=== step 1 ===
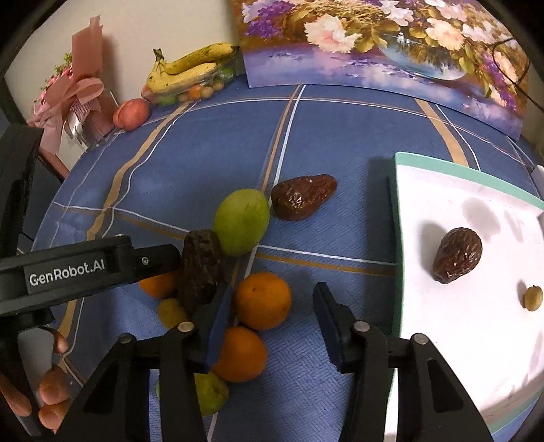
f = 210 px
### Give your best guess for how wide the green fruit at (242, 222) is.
0.041 meters

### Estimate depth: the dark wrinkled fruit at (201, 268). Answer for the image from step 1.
0.122 meters

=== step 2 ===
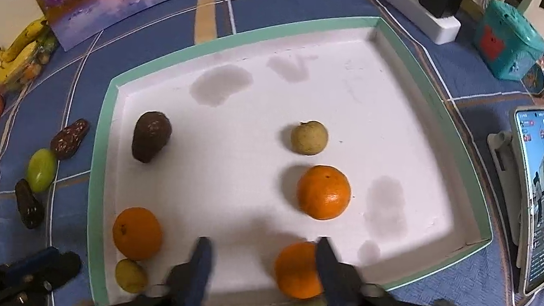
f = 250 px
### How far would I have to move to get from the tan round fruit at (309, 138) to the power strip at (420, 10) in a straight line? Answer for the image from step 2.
0.246 meters

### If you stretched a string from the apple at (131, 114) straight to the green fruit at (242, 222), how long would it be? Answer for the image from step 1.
0.404 meters

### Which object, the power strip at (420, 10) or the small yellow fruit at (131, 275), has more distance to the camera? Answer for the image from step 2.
The power strip

